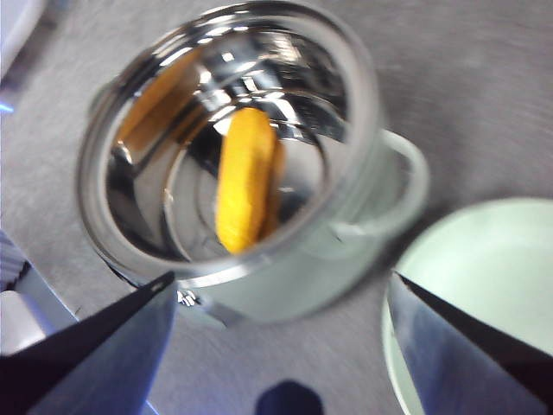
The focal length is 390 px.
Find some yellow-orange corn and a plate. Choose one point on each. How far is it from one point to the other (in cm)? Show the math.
Yellow-orange corn: pixel (242, 182), depth ≈ 31.7 cm
Plate: pixel (483, 286), depth ≈ 29.7 cm
Offset in the image plane ≈ 20.2 cm
Depth offset = 31.7 − 29.7 = 2.0 cm
Total distance = √(offset in the image plane² + depth offset²) = √(20.2² + 2.0²) = 20.3 cm
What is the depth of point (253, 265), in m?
0.225
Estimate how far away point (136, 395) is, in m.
0.098
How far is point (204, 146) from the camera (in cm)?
39.1
